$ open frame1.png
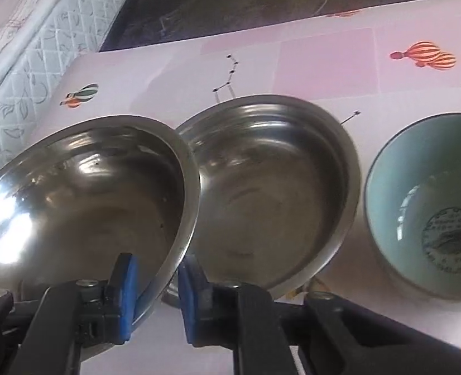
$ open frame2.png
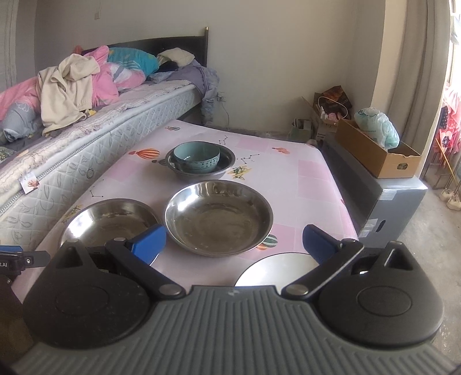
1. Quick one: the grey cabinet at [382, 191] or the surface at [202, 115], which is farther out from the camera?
surface at [202, 115]
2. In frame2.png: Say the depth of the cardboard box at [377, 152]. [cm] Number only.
73.1
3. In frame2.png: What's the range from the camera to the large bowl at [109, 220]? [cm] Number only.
36.2
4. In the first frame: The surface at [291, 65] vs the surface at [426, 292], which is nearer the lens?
surface at [426, 292]
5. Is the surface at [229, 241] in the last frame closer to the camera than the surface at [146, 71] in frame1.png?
yes
